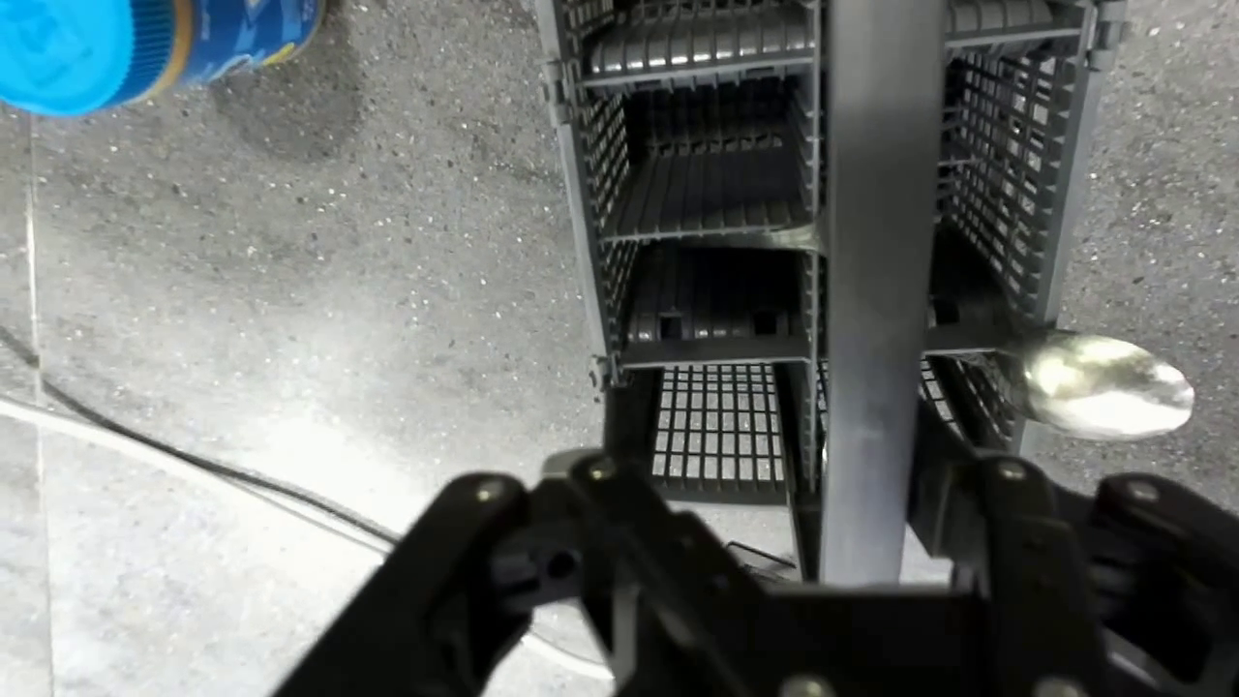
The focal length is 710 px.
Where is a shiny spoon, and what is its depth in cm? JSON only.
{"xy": [1109, 385], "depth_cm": 21.0}
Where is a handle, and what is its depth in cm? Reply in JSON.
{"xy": [877, 289], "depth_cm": 12.4}
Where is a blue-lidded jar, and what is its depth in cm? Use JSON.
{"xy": [68, 47], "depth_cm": 21.7}
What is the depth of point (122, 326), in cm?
43.3
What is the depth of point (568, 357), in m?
0.400
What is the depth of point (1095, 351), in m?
0.216
